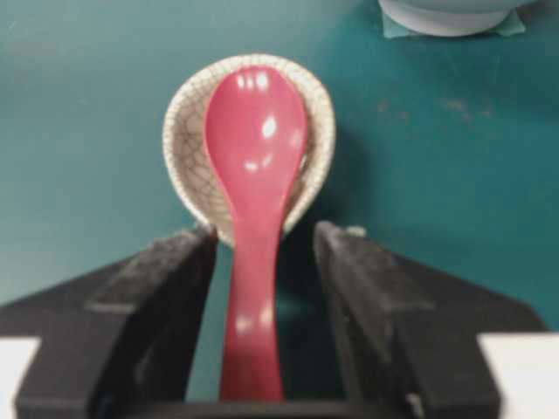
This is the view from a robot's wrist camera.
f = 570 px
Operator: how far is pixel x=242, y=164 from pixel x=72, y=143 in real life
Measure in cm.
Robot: 9 cm
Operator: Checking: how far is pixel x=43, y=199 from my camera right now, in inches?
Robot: 9 in
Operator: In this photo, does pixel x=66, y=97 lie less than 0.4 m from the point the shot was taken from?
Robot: yes
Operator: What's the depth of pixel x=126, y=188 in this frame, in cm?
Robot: 23 cm
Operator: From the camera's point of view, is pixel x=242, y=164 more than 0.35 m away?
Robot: no
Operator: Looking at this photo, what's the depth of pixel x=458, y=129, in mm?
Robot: 236 mm
